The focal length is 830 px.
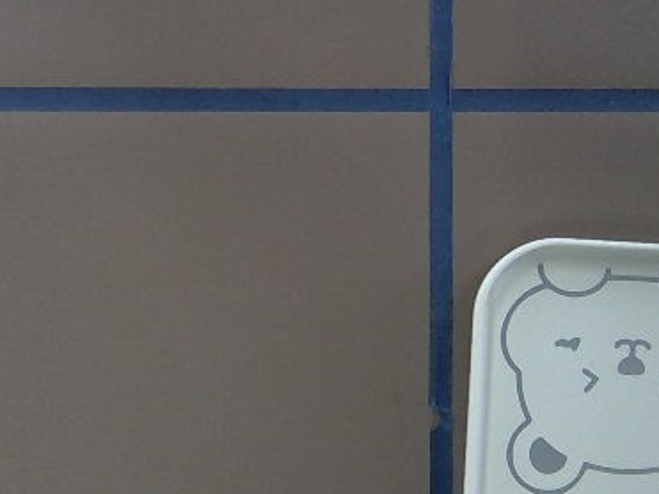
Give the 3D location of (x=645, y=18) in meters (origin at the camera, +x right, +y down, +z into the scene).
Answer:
(0.136, -0.098, 0.361)

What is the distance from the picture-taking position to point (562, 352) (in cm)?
35.9

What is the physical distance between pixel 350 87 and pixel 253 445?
0.518ft

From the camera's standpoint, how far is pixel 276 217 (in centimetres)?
35.1

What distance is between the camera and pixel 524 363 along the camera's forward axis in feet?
1.173

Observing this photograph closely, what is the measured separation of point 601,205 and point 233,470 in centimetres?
19.4

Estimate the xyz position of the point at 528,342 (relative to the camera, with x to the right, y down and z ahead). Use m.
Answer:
(0.084, 0.040, 0.357)

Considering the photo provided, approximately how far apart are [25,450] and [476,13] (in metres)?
0.267

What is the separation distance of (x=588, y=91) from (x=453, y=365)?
5.15 inches

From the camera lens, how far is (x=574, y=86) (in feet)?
1.179

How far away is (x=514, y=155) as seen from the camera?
1.174 ft

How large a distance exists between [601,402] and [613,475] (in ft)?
0.104

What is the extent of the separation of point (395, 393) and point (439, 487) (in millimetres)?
45

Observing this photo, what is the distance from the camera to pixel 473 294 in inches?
14.08

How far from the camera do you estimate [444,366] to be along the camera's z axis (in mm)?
357

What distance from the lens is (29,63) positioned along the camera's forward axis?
1.125ft

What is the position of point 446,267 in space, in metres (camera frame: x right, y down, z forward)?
(0.050, 0.009, 0.357)

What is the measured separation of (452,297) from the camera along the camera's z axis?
1.172 ft
